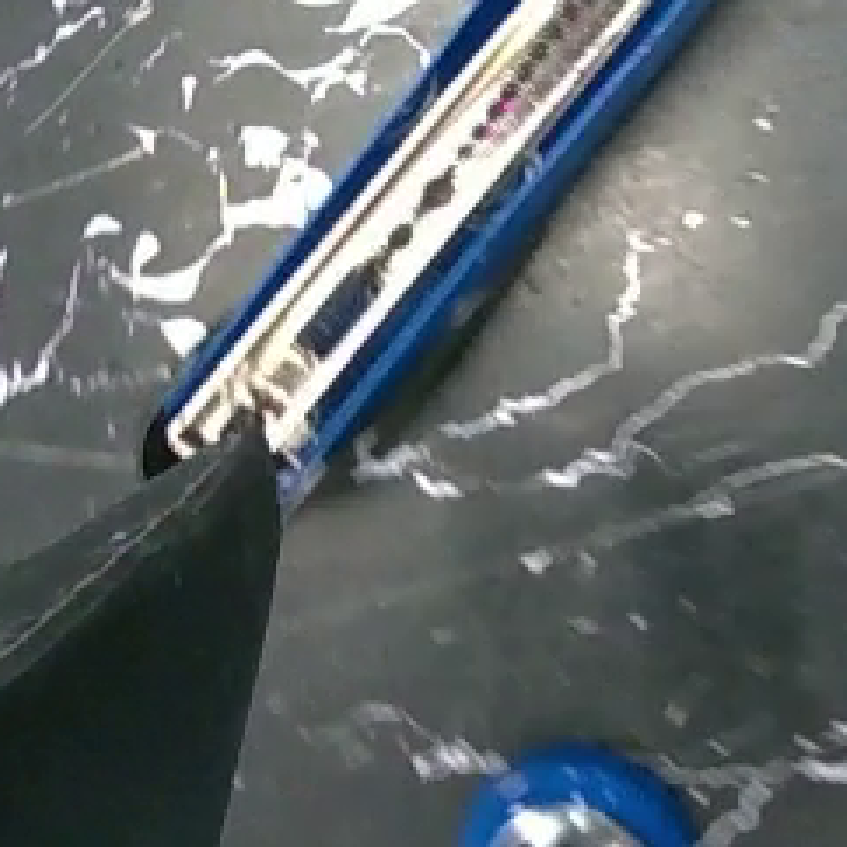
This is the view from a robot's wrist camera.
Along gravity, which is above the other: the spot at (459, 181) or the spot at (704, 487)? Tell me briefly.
It's the spot at (459, 181).

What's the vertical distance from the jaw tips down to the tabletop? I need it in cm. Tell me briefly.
I'd estimate 6.6 centimeters.

